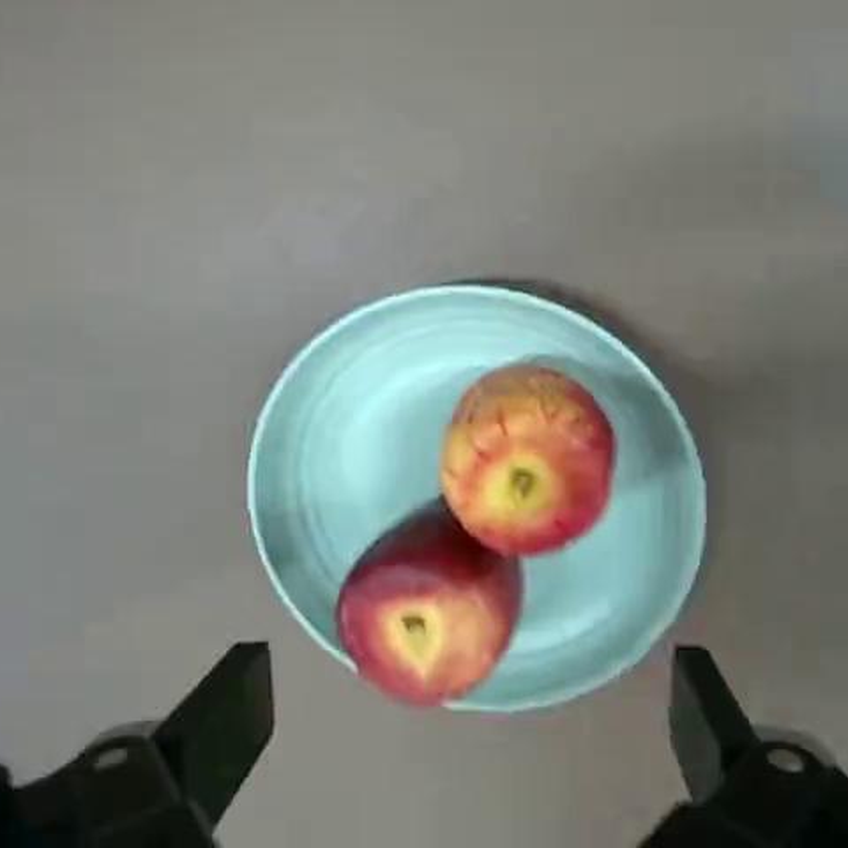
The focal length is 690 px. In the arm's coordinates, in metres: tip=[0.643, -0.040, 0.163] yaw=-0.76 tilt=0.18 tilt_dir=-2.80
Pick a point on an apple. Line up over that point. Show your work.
Apple: pixel (530, 437)
Going straight down, the gripper lands at: (514, 498)
Offset right in the picture ≈ 0.006 m
Offset up in the picture ≈ 0.022 m
Picture right, in the arm's axes = (cos(yaw), sin(yaw)) = (cos(-0.76), sin(-0.76)) = (0.725, -0.689)
Picture up, in the arm's axes = (-sin(yaw), cos(yaw)) = (0.689, 0.725)
Move = offset right · picture right + offset up · picture up = 0.006 · (0.725, -0.689) + 0.022 · (0.689, 0.725) = (0.020, 0.012) m
Goal = tip + move = (0.643, -0.040) + (0.020, 0.012) = (0.663, -0.028) m
Distance to move = √(0.020² + 0.012²) = 0.023 m
Already lined up (within 0.02 m)? 0.023 ≥ 0.02, so no
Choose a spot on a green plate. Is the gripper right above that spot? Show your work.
Green plate: pixel (354, 419)
Going straight down, the gripper lands at: (514, 498)
Offset right in the picture ≈ -0.078 m
Offset up in the picture ≈ 0.013 m
Picture right, in the arm's axes = (cos(yaw), sin(yaw)) = (cos(-0.76), sin(-0.76)) = (0.725, -0.689)
Picture up, in the arm's axes = (-sin(yaw), cos(yaw)) = (0.689, 0.725)
Move = offset right · picture right + offset up · picture up = -0.078 · (0.725, -0.689) + 0.013 · (0.689, 0.725) = (-0.048, 0.063) m
Goal = tip + move = (0.643, -0.040) + (-0.048, 0.063) = (0.595, 0.023) m
Distance to move = √((-0.048)² + 0.063²) = 0.079 m
Lined up (within 0.02 m)? 0.079 ≥ 0.02, so no
